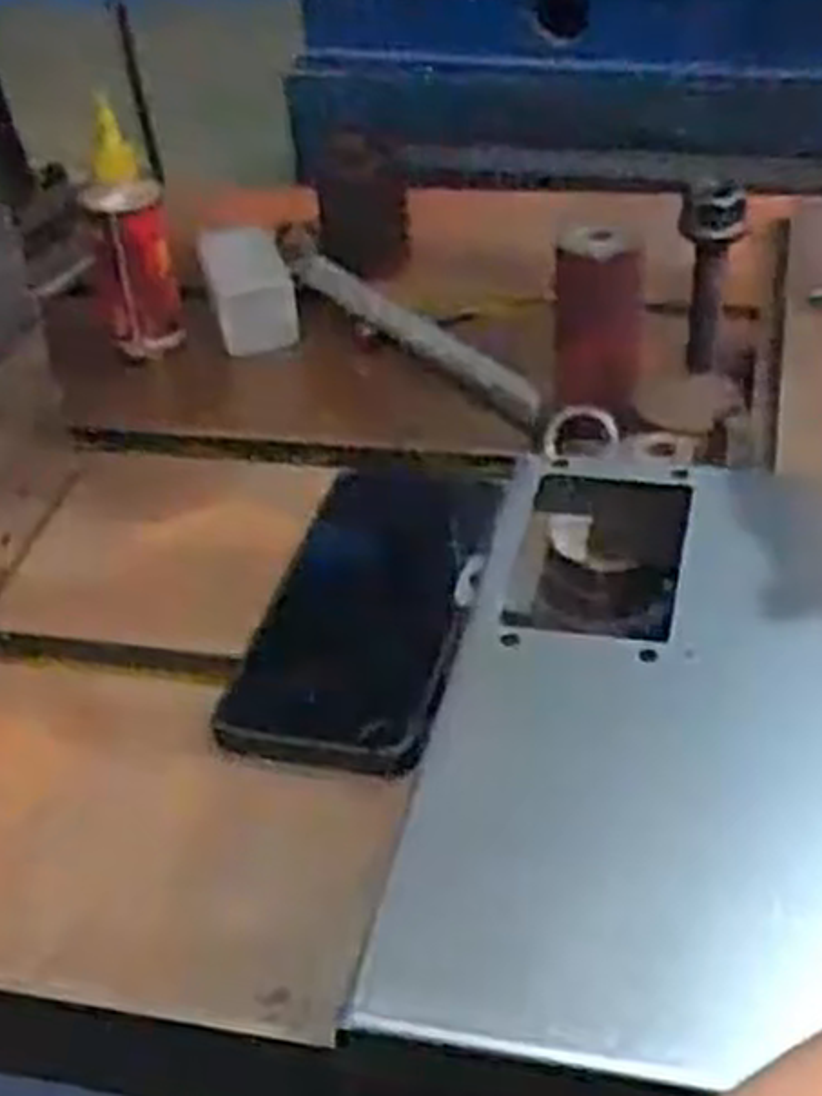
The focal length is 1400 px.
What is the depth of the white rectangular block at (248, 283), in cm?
77.1
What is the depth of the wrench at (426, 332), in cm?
71.9
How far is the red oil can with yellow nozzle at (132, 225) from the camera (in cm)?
73.9
